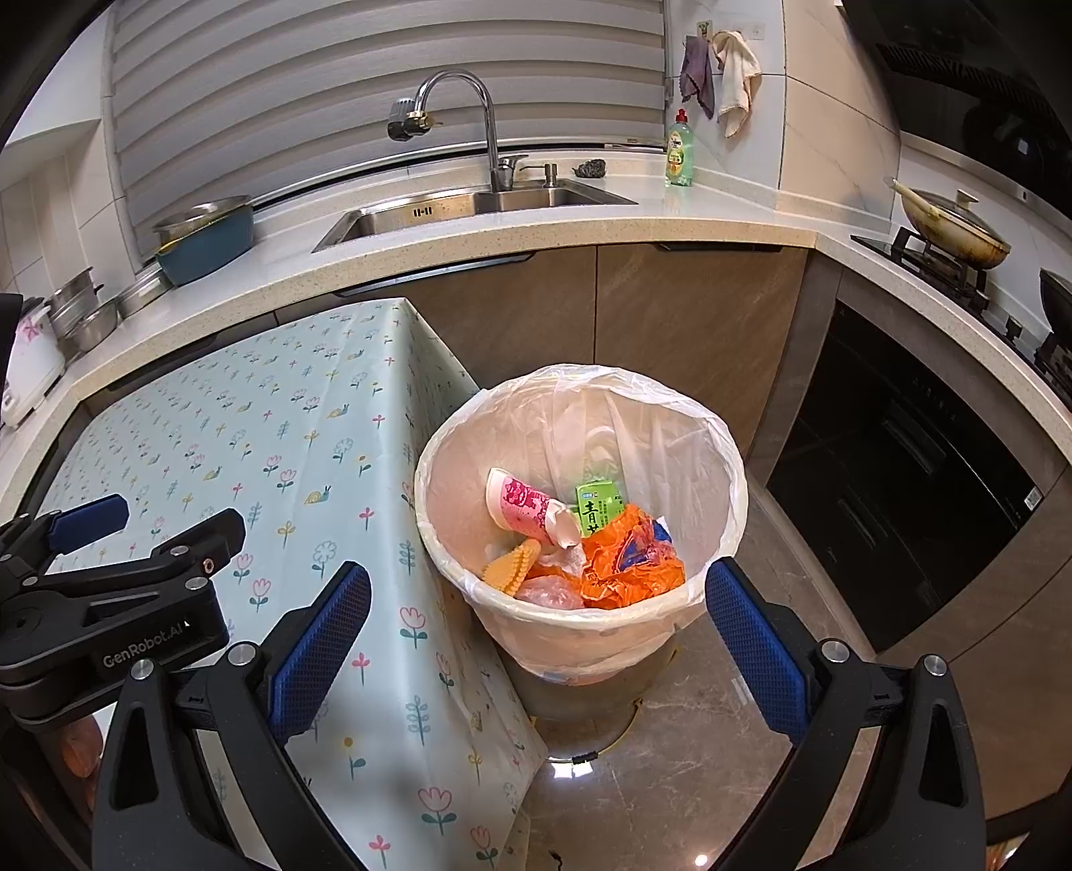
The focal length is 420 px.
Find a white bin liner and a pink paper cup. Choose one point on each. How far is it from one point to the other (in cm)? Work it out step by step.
White bin liner: at (604, 416), depth ≈ 40.0 cm
Pink paper cup: at (526, 503), depth ≈ 38.0 cm
Gap across the image ≈ 11.0 cm
Depth gap = 40.0 - 38.0 = 2.0 cm
Total distance = sqrt(gap across the image^2 + depth gap^2) = sqrt(11.0^2 + 2.0^2) = 11.2 cm
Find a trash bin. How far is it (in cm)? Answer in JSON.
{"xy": [727, 483], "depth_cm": 29.3}
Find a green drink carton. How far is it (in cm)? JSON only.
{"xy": [600, 506], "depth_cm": 43.0}
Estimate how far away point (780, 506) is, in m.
1.02
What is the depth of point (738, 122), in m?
0.67
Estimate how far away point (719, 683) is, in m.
0.77
